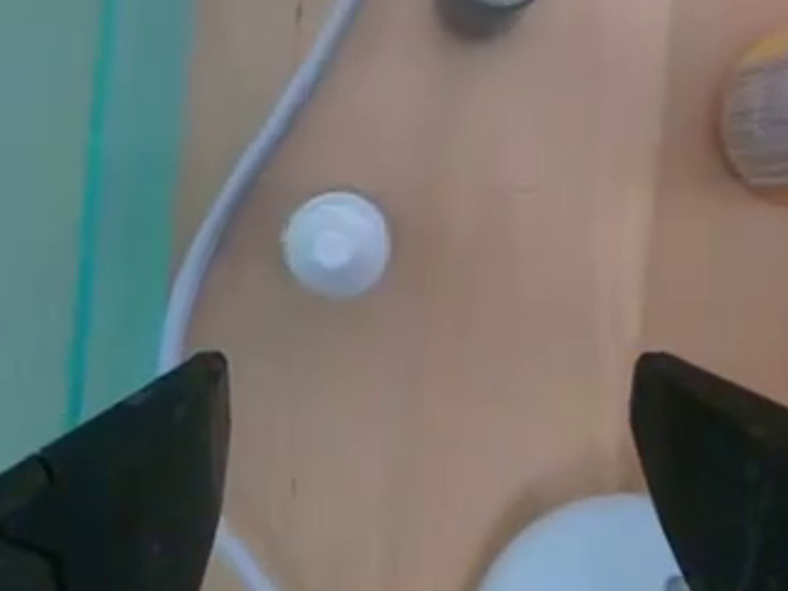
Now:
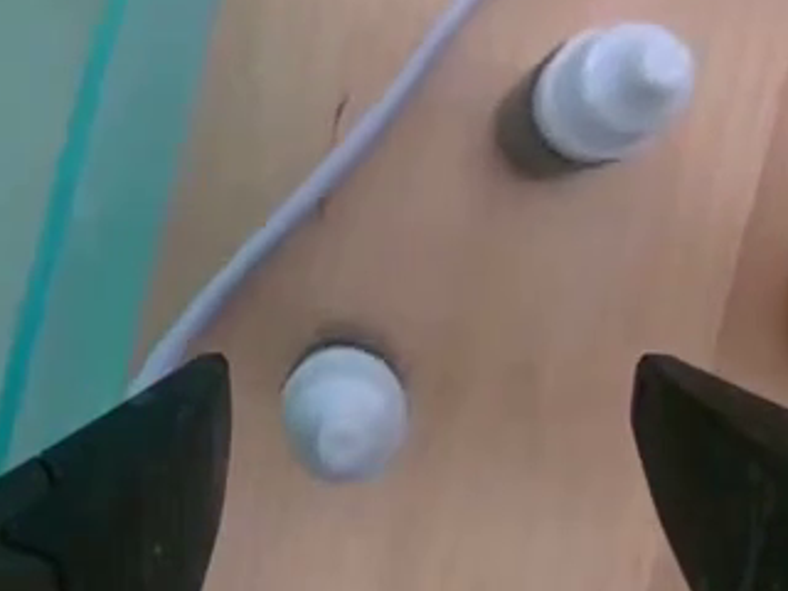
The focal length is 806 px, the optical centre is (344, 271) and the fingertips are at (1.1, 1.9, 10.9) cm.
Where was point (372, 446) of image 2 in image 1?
[365, 264]
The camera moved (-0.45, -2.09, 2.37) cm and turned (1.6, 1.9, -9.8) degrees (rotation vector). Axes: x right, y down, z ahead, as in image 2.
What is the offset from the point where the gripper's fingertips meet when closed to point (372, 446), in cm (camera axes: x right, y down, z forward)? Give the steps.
Same point in image 1: (365, 264)
Lens distortion: small
With the camera's turn undone = (365, 264) rotated by (-1.6, -1.9, 9.8) degrees = (337, 288)
Parallax in y = 288 − 446 = -158 px
Pixels from centre = 288 − 271 = 17 px
Depth = (focal length × move down − pixels from centre × move ahead) ÷ parallax = (806 × (-2.09) − 17 × 2.37) ÷ (-158) = (-1684.54 − 40.29) ÷ (-158) = -1724.83 ÷ (-158) = 10.9 cm
Right of the camera = (x − centre x) × depth ÷ focal length = (372 − 344) × 10.9 ÷ 806 = 0.4 cm
Down from the camera = (y − centre y) × depth ÷ focal length = (446 − 271) × 10.9 ÷ 806 = 2.4 cm
Offset = (right, down, depth) − fingertips = (0.4, 2.4, 10.9) − (1.1, 1.9, 10.9) = (-0.7, 0.5, 0.0) cm
Between the fingers? yes
